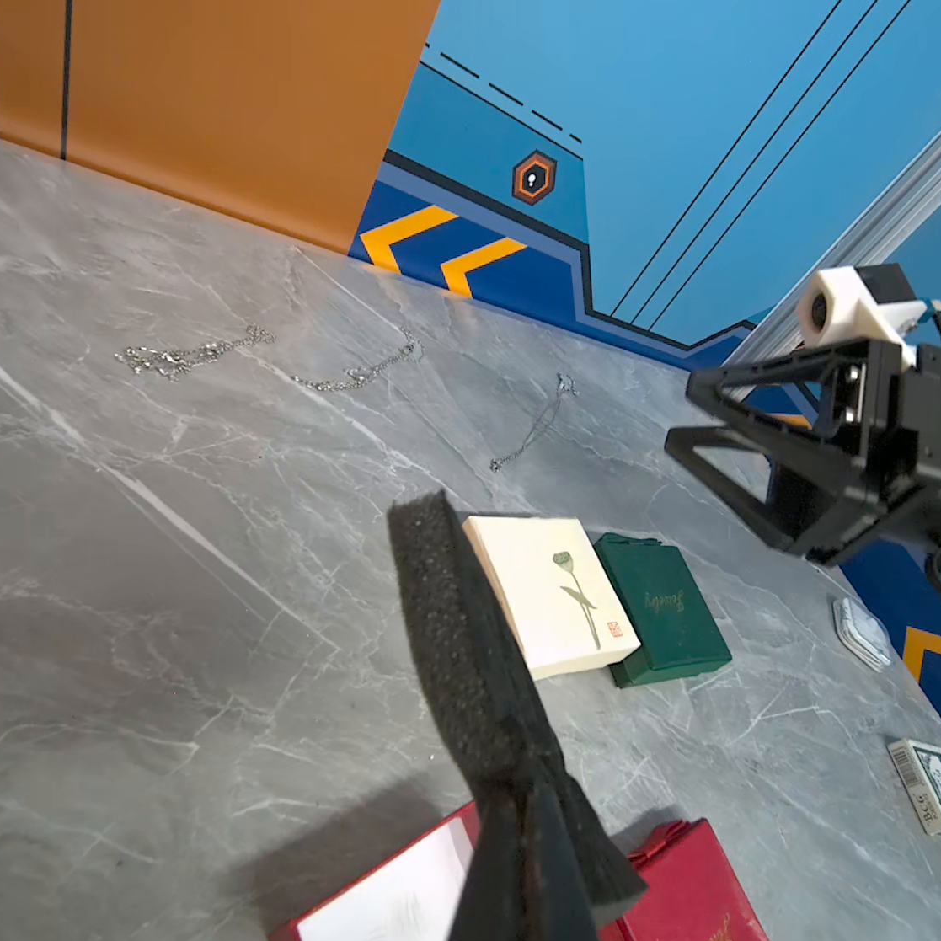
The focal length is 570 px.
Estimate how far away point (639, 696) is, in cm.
36.6
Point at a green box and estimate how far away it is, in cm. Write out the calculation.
Position in the image: (646, 566)
Edge pixels: (652, 539), (673, 678)
Size in pixels = √((673 − 652)² + (678 − 539)²) = 141 px
Real size ≈ 9.7 cm
Distance from the camera = focal length × real size / size in pixels = 570 × 9.7 / 141 = 39.2 cm
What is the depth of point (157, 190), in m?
0.426
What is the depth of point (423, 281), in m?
0.565
